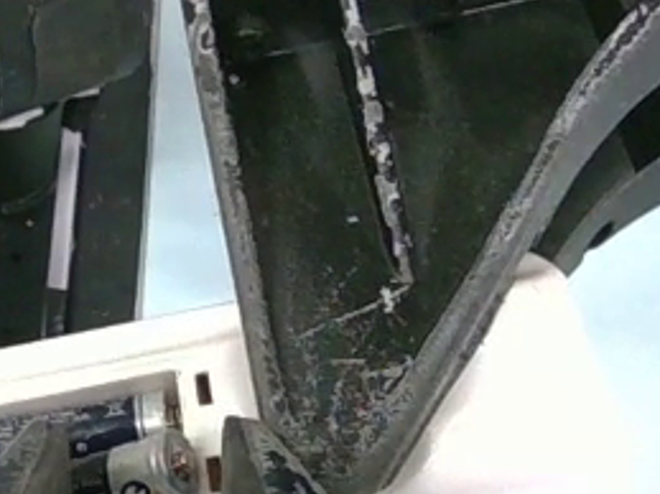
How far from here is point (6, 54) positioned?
1.253ft

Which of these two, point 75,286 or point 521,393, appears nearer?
point 521,393

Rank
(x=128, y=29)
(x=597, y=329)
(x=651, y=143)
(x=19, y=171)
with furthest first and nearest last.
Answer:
(x=597, y=329) > (x=19, y=171) > (x=128, y=29) > (x=651, y=143)

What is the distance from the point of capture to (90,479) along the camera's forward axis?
15.0 centimetres

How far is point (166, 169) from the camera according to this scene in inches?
21.70

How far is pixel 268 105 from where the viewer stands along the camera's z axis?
0.171 m

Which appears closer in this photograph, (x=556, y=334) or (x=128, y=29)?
(x=556, y=334)

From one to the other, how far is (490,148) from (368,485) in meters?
0.053

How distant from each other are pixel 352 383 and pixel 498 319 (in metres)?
0.026

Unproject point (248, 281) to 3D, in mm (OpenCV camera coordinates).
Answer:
(-12, 5, 153)

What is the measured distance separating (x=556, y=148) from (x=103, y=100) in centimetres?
43.9

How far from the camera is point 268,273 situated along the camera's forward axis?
0.156m

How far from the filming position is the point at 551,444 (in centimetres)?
15.2

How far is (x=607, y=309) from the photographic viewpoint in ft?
1.928

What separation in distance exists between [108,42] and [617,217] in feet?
0.833

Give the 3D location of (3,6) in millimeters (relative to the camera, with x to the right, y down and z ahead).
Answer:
(-115, -85, 379)

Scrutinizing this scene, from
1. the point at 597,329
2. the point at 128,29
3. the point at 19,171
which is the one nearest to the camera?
the point at 128,29

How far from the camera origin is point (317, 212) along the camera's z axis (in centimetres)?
16.1

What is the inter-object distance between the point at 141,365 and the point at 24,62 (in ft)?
0.841

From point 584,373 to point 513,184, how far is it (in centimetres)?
2.8

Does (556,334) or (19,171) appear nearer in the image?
(556,334)

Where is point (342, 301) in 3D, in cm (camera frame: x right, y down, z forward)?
(0.1, 0.8, 15.3)

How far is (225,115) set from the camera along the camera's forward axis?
161 mm
